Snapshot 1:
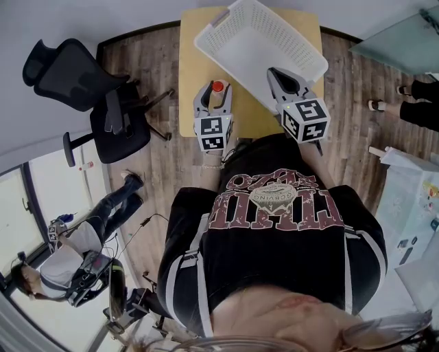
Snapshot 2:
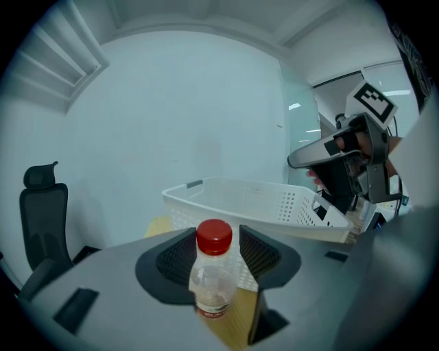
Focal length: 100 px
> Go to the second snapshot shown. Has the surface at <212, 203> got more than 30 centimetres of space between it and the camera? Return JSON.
{"result": true}
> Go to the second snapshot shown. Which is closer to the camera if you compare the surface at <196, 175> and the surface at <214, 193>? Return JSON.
{"result": "surface at <214, 193>"}
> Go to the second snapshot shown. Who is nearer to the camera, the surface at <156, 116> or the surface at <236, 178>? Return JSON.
{"result": "surface at <156, 116>"}
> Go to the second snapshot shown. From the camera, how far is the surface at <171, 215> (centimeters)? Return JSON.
{"result_cm": 20.3}
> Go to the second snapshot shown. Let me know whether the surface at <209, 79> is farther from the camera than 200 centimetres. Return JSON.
{"result": false}
